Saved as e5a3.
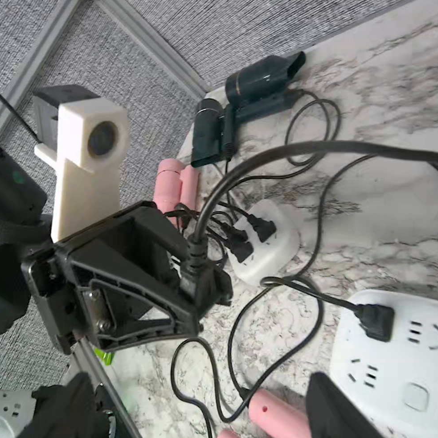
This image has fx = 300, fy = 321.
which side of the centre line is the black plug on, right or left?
right
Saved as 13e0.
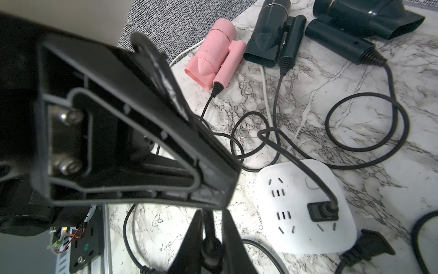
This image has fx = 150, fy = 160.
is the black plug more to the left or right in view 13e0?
right
